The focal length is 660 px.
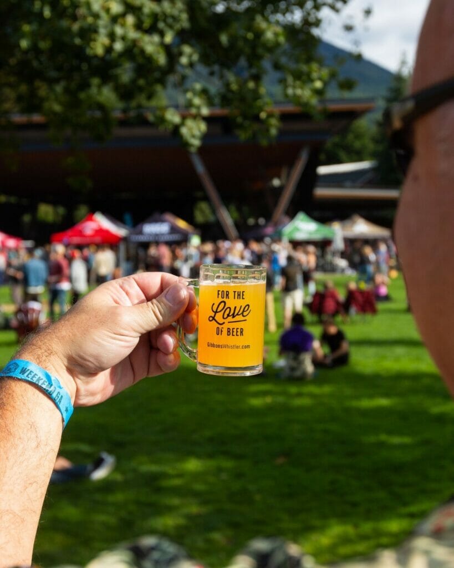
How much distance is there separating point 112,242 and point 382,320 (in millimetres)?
17025

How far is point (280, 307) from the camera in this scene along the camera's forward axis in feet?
65.4

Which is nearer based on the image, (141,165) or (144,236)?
(144,236)

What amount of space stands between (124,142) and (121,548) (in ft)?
105

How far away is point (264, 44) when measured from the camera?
7.49 m

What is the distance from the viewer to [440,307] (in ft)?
3.34

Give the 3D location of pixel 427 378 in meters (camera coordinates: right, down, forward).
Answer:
(2.99, 1.41, 9.79)

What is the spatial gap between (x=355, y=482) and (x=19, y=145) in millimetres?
6505

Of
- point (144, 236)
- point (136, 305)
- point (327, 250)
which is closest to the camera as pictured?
point (136, 305)

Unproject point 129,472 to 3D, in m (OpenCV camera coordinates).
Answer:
(-0.89, 1.74, 6.03)

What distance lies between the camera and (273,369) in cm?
1070

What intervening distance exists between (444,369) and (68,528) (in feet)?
14.6

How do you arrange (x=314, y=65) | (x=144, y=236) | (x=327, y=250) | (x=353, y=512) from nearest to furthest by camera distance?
(x=353, y=512)
(x=314, y=65)
(x=144, y=236)
(x=327, y=250)

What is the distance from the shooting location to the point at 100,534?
188 inches

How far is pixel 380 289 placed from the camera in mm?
20922

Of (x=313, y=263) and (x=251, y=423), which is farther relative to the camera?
(x=313, y=263)

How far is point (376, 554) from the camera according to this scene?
127 inches

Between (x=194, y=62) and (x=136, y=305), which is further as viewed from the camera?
(x=194, y=62)

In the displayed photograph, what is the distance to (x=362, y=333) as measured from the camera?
14633mm

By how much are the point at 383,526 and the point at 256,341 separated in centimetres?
341

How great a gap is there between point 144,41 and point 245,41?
4.74 feet

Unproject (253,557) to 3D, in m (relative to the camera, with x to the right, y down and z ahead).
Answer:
(0.13, 1.32, 3.17)

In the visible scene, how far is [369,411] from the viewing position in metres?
7.96
